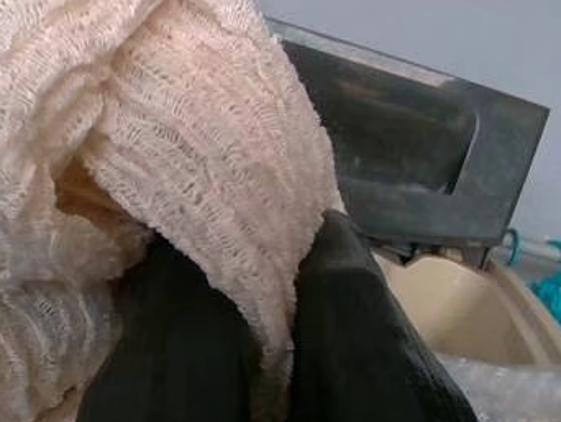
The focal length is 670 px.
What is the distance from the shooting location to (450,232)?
2.254 ft

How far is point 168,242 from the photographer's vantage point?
71 millimetres

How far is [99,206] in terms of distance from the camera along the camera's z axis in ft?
0.230

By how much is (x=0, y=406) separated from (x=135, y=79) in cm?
4.6

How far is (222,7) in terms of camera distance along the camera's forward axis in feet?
0.240

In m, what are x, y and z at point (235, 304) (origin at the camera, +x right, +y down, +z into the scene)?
(-0.005, 0.009, 0.067)

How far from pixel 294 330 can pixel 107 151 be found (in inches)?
1.04

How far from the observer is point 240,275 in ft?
0.219

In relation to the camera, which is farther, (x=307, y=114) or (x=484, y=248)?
(x=484, y=248)

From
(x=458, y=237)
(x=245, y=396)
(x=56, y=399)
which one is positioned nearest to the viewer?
(x=245, y=396)

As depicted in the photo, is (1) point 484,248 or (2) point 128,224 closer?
(2) point 128,224

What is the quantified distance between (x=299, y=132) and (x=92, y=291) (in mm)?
31

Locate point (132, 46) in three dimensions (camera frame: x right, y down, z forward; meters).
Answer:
(-0.016, -0.017, 0.068)

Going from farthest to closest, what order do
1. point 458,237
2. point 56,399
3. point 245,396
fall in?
point 458,237
point 56,399
point 245,396

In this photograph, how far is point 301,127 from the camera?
7.5 centimetres

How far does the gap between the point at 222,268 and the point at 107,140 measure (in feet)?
0.058

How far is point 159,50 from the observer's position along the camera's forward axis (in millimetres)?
69

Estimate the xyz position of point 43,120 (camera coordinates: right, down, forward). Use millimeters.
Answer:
(-24, -9, 65)

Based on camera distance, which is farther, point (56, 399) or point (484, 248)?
point (484, 248)

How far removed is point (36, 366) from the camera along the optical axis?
0.080 meters

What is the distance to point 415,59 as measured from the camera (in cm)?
87.1

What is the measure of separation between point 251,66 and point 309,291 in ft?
0.082
